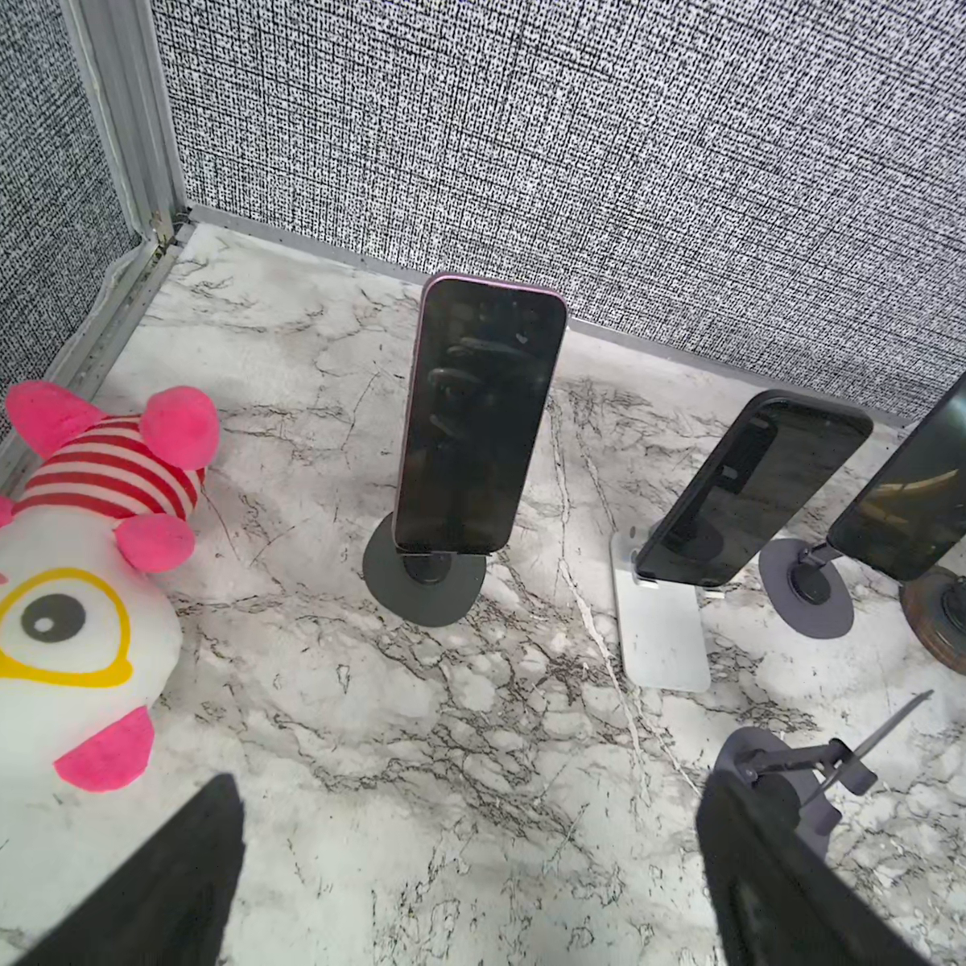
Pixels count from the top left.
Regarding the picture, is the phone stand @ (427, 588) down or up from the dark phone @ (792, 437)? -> down
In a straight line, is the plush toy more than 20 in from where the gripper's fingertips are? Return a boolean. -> false
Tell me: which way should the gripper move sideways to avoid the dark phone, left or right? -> left
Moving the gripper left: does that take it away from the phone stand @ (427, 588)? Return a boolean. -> false
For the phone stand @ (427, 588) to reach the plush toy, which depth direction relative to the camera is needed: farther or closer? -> closer
